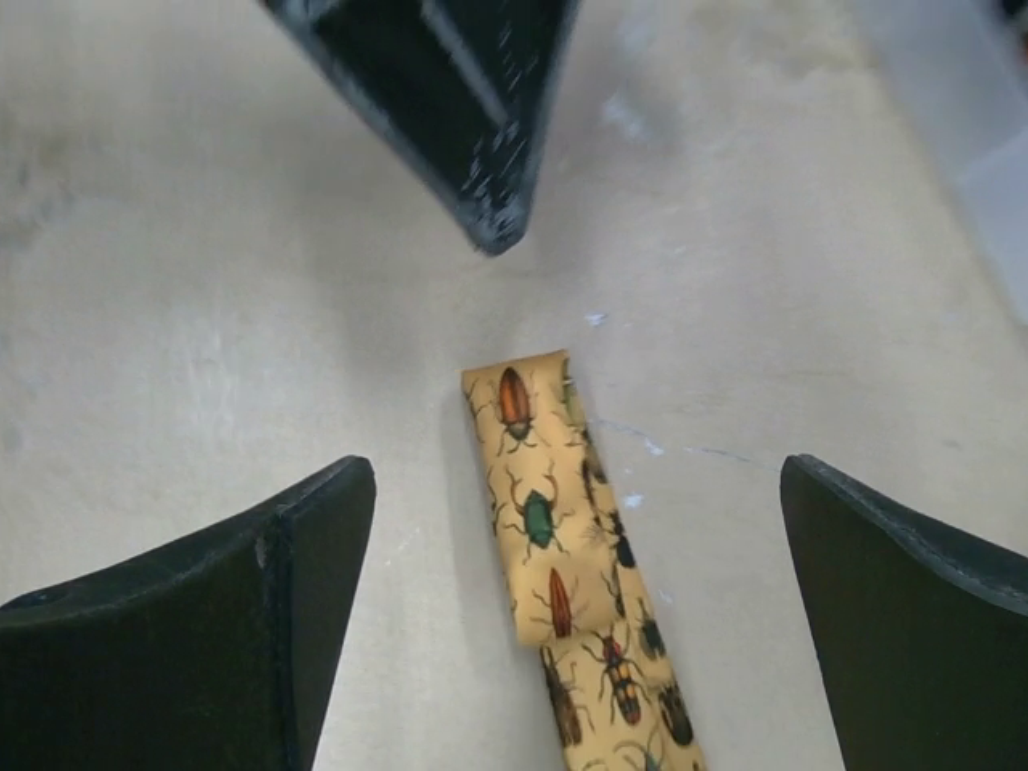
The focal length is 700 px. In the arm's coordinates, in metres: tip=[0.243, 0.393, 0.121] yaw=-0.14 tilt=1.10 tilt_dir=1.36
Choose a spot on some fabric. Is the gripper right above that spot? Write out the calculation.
Fabric: pixel (582, 609)
Going straight down, the gripper lands at: (547, 490)
Offset right in the picture ≈ 0.012 m
Offset up in the picture ≈ -0.036 m
Picture right, in the arm's axes = (cos(yaw), sin(yaw)) = (cos(-0.14), sin(-0.14)) = (0.990, -0.140)
Picture up, in the arm's axes = (-sin(yaw), cos(yaw)) = (0.140, 0.990)
Move = offset right · picture right + offset up · picture up = 0.012 · (0.990, -0.140) + (-0.036) · (0.140, 0.990) = (0.007, -0.037) m
Target = tip + move = (0.243, 0.393) + (0.007, -0.037) = (0.250, 0.356) m
Length of the move = √(0.007² + (-0.037)²) = 0.038 m
Lined up (within 0.02 m)? 0.038 ≥ 0.02, so no
